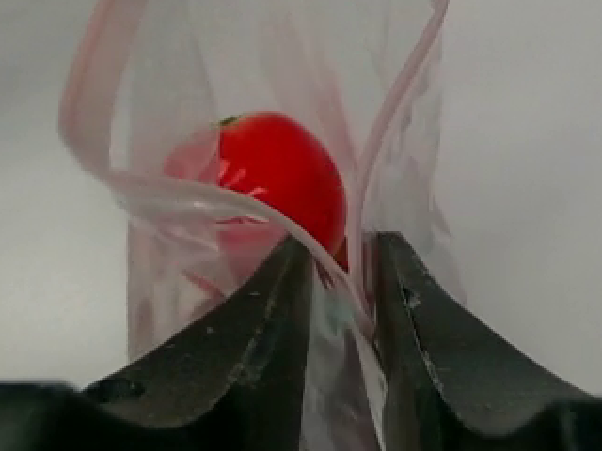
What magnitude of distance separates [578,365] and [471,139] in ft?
0.58

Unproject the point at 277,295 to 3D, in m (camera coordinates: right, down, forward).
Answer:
(-0.003, 0.010, 0.108)

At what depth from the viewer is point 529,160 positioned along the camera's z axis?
1.724 feet

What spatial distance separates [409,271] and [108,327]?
0.38m

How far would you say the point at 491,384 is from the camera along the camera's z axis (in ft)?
0.25

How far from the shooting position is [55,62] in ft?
1.86

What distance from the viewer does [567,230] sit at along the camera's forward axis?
49.9cm

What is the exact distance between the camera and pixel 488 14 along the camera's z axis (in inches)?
23.34

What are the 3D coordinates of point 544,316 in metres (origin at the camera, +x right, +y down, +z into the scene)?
(0.157, 0.058, 0.471)

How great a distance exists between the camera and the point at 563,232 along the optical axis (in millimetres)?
499

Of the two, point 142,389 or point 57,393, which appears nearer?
point 57,393

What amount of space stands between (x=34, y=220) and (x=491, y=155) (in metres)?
0.32

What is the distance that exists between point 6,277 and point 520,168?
0.35 metres

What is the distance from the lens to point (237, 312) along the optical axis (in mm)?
102

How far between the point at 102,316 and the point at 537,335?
10.73 inches

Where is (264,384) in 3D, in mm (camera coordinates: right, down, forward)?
(-4, 17, 81)

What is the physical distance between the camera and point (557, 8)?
59.7 centimetres

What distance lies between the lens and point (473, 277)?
485 millimetres

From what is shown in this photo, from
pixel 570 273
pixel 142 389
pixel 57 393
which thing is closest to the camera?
pixel 57 393

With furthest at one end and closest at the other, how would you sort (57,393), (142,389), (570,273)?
(570,273) > (142,389) > (57,393)

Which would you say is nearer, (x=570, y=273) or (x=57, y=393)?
(x=57, y=393)

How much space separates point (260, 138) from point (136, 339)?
22.2 cm
